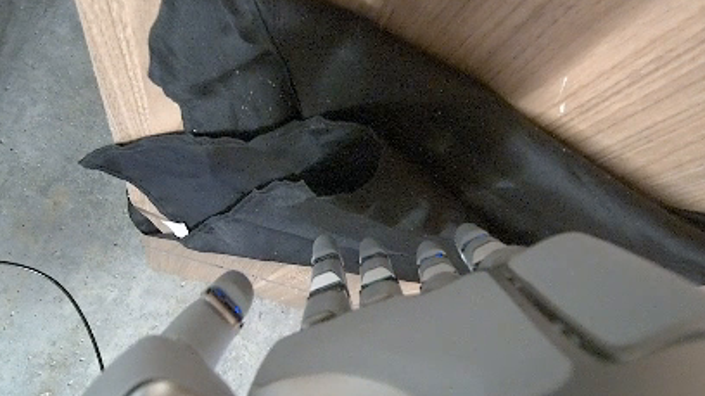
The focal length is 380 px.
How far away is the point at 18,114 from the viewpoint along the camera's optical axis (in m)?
0.775

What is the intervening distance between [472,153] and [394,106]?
0.162ft

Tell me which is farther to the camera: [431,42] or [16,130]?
[16,130]

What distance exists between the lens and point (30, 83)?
2.622 feet

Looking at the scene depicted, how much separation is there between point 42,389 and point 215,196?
26.53 inches

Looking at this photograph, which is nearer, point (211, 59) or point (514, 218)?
point (211, 59)

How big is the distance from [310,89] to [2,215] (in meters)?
0.874

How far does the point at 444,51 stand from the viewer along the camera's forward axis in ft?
0.543

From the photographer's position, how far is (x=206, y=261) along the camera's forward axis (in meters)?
0.640

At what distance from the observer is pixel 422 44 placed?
0.164 meters

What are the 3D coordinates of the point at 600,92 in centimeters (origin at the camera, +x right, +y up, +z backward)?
(10.5, 4.1, -17.4)

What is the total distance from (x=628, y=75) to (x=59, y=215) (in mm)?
946

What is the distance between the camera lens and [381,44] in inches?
6.21

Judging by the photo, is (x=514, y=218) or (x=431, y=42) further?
(x=514, y=218)

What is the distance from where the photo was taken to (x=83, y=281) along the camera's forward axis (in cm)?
75.3

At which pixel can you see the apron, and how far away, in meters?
(349, 159), 0.212 meters

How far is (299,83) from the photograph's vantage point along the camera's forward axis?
180mm

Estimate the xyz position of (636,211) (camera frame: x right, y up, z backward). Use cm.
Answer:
(14.8, -0.7, -21.4)
